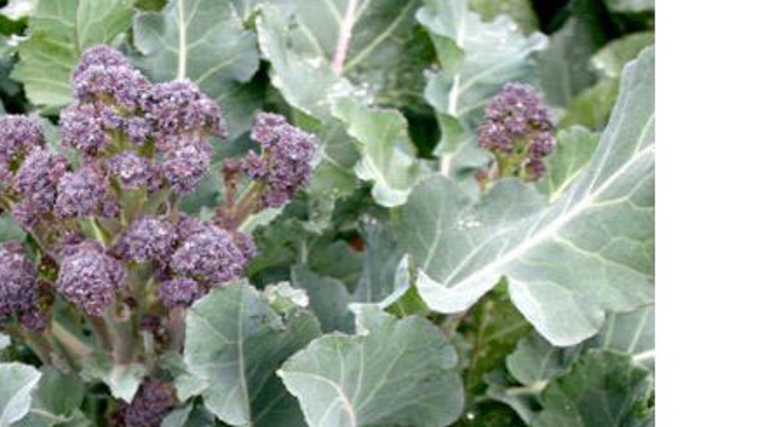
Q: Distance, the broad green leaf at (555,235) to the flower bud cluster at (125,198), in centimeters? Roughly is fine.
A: Approx. 18 centimetres.
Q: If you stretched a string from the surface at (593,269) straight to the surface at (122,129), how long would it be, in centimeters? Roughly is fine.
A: Approx. 20 centimetres.
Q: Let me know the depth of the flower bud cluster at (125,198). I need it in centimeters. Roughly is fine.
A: Approx. 83 centimetres.
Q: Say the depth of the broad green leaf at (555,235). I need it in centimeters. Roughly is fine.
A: Approx. 88 centimetres.
